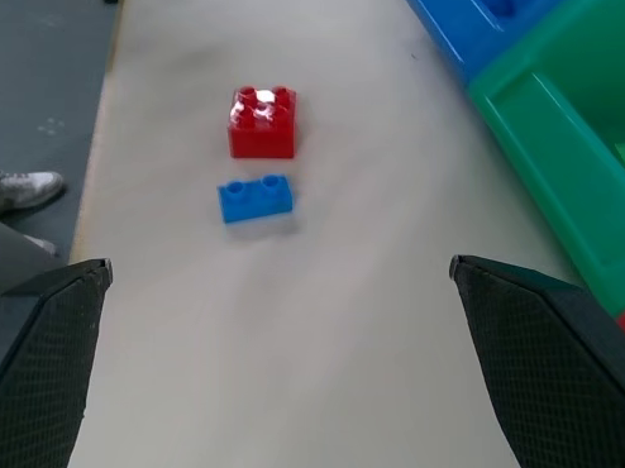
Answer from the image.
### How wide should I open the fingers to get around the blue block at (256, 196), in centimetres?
1.7 cm

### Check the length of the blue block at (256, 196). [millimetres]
32 mm

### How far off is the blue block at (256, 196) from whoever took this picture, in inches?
8.7 in

